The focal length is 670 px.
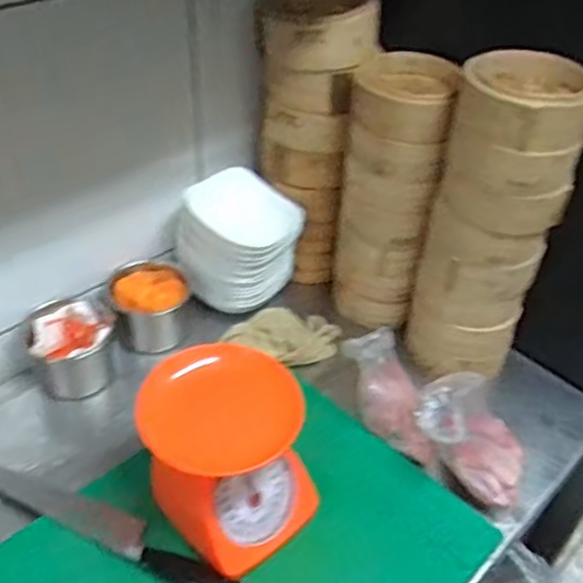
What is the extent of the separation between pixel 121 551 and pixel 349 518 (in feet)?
0.948

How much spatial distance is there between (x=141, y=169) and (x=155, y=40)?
0.190m

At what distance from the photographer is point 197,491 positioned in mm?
740

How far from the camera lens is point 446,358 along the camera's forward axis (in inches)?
40.17

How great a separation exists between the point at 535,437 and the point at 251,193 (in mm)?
563

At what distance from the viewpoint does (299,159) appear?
3.445 feet

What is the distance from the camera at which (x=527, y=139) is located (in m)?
0.768

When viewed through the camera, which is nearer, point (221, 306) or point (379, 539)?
point (379, 539)

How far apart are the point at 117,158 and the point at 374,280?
0.434 m

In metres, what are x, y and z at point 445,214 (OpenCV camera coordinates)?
(0.204, -0.103, 0.892)

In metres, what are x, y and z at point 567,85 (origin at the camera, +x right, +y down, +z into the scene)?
(0.332, -0.247, 0.806)

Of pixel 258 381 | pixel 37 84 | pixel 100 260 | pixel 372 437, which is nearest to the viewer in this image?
pixel 258 381

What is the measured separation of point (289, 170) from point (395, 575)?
60.9cm

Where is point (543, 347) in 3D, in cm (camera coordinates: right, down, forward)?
(41.2, 9.1, 109.7)

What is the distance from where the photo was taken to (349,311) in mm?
1133

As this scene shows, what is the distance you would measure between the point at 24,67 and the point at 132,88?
16.4 centimetres

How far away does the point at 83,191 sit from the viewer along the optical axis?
963 mm

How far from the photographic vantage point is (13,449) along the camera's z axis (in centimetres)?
101.7

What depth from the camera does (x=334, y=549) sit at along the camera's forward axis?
868mm

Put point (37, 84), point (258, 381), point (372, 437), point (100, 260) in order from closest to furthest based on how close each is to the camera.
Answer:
point (258, 381) < point (37, 84) < point (372, 437) < point (100, 260)

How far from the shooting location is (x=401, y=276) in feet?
3.406

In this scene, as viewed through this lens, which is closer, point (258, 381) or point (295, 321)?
point (258, 381)
